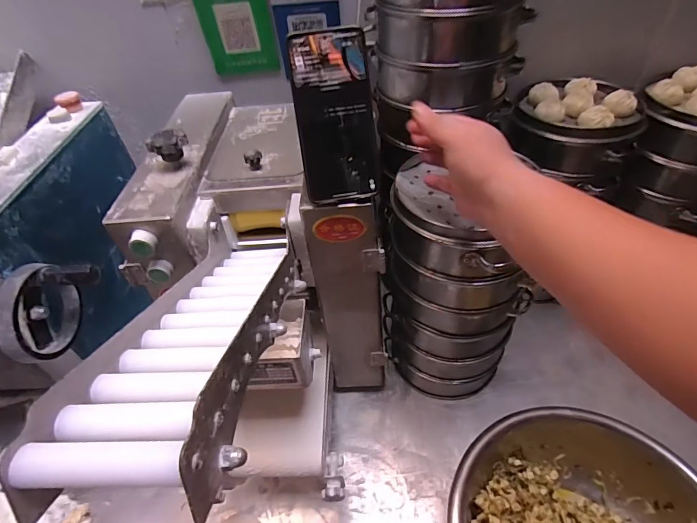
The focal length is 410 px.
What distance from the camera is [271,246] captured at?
0.593 m

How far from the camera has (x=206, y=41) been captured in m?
0.681

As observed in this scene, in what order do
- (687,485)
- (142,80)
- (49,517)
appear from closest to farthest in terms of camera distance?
(687,485), (49,517), (142,80)

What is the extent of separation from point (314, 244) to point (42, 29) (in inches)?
24.85

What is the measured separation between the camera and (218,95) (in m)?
0.674

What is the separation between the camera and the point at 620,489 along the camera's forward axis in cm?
57.4

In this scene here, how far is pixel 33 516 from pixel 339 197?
337 mm

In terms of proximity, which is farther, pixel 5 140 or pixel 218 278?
pixel 5 140

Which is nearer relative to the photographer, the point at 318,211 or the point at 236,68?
the point at 318,211

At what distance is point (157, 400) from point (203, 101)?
1.661 feet

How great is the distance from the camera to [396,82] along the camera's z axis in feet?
1.933

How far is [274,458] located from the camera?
0.563m

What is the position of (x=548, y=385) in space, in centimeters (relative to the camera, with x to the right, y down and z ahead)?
(36.0, 22.4, 74.1)

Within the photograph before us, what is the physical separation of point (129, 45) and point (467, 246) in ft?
2.159

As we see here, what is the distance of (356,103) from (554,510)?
1.917 feet

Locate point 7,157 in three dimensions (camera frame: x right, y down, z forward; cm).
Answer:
(-48.8, -14.9, 58.8)

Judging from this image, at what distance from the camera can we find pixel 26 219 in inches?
21.38

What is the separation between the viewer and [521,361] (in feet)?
2.441

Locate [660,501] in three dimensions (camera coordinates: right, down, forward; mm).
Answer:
(407, 314, 537)

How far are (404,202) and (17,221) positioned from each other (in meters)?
0.497

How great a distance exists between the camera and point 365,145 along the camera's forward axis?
0.423 m

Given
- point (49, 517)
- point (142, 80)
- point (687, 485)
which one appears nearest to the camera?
point (687, 485)

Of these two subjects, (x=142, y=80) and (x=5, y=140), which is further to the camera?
(x=142, y=80)
